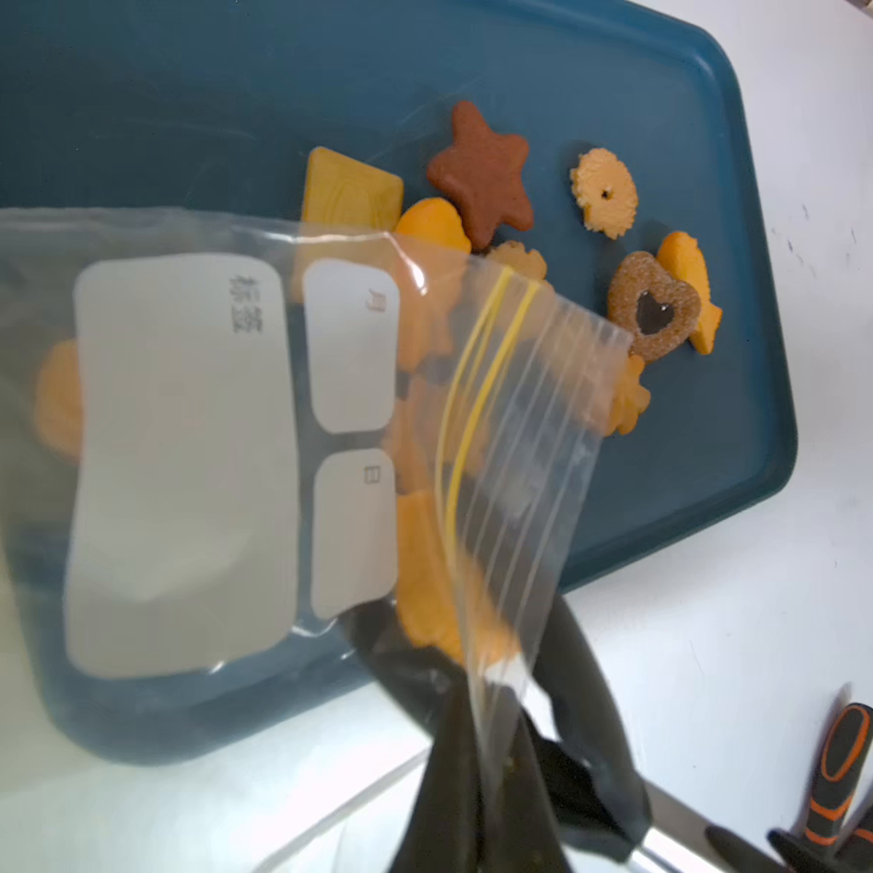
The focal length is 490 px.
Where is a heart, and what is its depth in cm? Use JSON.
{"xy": [652, 304], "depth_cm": 23.8}
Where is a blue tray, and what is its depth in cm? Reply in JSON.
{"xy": [70, 101], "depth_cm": 14.8}
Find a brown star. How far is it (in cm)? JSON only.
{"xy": [477, 171], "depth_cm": 19.4}
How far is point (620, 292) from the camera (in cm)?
23.4
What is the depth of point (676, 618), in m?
0.27
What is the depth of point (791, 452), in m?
0.31
